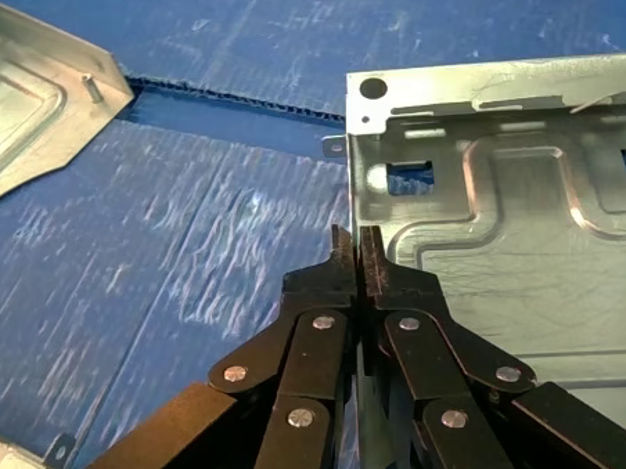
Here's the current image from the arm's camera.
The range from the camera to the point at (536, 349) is 15.4 centimetres.
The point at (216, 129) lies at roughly 20.7 centimetres from the camera.
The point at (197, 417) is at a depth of 9.0 centimetres.
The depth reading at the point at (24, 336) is 17.3 centimetres.
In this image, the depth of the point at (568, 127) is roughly 18.3 centimetres.
